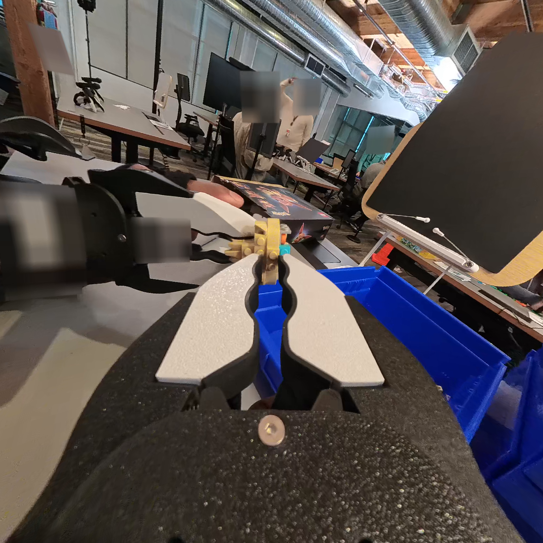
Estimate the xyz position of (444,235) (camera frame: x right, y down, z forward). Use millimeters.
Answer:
(343, -71, 453)

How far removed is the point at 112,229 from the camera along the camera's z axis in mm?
164

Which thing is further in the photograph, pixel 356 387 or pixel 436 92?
pixel 436 92

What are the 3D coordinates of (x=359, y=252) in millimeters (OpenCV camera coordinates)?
(1284, -269, 3310)

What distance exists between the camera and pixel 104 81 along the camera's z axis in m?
4.952

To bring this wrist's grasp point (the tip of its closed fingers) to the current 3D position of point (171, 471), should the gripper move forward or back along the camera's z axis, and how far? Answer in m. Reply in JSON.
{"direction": "back", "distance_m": 0.101}

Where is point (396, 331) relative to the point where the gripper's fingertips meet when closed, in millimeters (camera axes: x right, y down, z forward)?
(227, 117, 266)

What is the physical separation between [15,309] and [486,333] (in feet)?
6.254

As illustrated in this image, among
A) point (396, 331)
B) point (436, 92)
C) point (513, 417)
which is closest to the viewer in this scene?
point (513, 417)

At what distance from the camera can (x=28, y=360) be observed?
8.15 inches

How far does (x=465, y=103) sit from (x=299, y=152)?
2790 mm

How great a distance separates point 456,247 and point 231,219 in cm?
46.7

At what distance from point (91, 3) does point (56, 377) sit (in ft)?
18.821

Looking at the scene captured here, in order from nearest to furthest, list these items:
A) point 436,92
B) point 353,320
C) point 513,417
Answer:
point 353,320, point 513,417, point 436,92

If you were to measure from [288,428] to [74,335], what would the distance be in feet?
0.933

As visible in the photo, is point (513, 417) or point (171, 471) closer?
point (171, 471)

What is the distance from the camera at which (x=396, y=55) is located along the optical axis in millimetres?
4764

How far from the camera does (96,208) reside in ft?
0.520

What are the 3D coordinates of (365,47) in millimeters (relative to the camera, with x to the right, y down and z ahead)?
(1969, -4678, 4755)

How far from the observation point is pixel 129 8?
456.1 centimetres

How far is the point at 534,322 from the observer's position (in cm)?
119.4

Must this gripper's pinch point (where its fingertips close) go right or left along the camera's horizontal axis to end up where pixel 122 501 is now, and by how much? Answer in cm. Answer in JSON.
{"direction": "left", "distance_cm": 2.6}

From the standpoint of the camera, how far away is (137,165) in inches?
7.80

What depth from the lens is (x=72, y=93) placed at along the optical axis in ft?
5.822

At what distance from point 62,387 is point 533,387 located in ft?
1.560

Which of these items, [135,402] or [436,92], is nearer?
[135,402]

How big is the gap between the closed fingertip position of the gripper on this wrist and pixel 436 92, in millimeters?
7032
